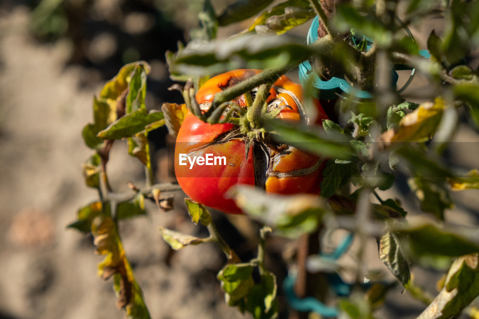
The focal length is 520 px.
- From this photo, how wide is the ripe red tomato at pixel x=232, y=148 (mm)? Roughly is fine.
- 84 millimetres
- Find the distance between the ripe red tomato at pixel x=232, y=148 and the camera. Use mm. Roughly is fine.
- 279 millimetres
